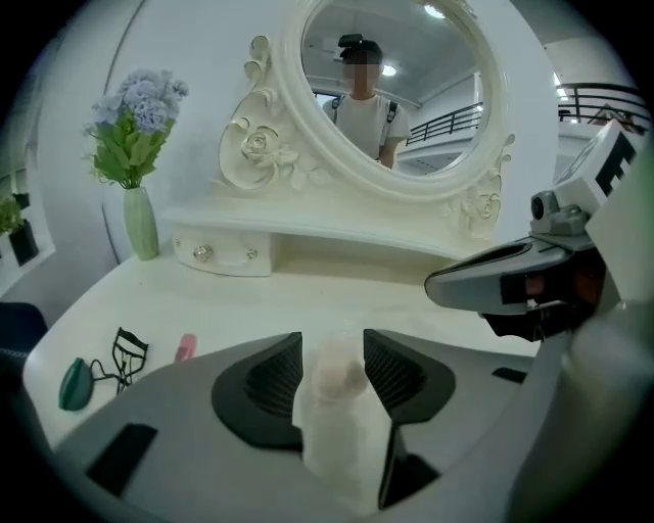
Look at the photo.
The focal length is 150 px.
(1) Work out how far the small drawer located at (x=221, y=253) is from point (x=192, y=325). Report lengths in inches. Round it. Number only.
Solution: 4
(2) Estimate, in the real 3D scene, the distance from point (x=459, y=168) to point (x=334, y=306). Report lengths in inches. Round it. Number only.
Solution: 15
(3) How far is the small drawer located at (x=221, y=253) from me, looking through this camera, in inches? Round it. Number only.
Solution: 7
(4) Of point (x=346, y=186) and point (x=277, y=242), which lies nearer to the camera?
Solution: point (x=277, y=242)
(5) How far back from the lens is point (x=192, y=325), in inches? Round it. Number only.
Solution: 5
(6) Point (x=334, y=306) and point (x=459, y=168): which one is nearer to the camera?
Solution: point (x=334, y=306)
